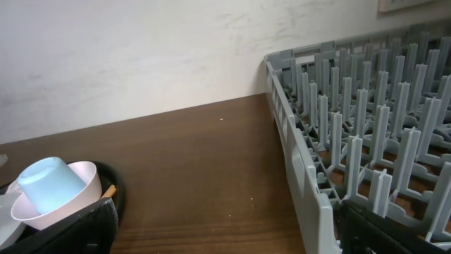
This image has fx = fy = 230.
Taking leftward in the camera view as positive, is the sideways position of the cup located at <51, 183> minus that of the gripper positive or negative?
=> Positive.
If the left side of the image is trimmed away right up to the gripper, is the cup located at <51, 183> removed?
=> Yes.
